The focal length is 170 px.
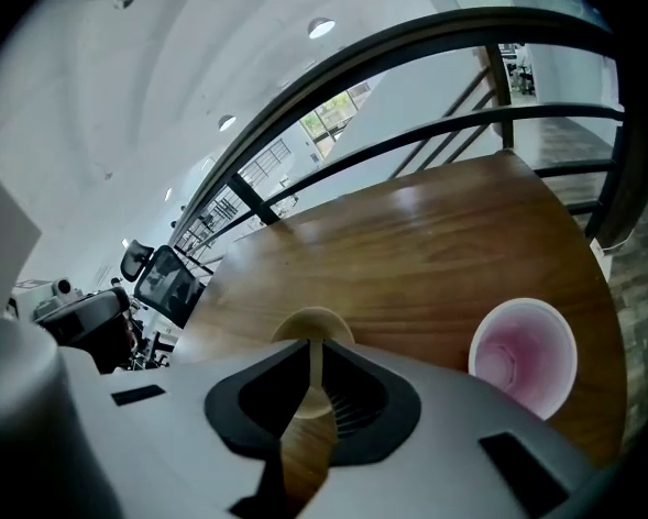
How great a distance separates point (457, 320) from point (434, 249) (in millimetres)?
97

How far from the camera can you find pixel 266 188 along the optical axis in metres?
6.061

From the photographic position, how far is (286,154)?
626.8cm

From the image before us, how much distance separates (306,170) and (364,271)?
24.624ft

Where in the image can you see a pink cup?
[520, 356]

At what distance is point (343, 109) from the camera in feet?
16.164

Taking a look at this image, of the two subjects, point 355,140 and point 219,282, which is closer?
point 219,282

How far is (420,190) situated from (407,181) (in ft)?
0.154

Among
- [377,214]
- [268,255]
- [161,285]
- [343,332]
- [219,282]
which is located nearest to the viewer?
[343,332]

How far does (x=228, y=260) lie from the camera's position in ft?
1.988

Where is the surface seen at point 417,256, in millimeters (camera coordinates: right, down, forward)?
(125, -4, 208)

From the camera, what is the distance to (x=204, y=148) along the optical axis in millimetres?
4044

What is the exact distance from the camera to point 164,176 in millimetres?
3305

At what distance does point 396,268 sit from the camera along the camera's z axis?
21.6 cm

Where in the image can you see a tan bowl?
[311,323]

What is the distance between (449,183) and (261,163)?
7375mm

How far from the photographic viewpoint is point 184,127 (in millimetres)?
2925

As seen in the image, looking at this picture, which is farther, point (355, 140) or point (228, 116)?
point (228, 116)

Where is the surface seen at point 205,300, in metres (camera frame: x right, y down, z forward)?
(-0.429, 0.151, 0.510)
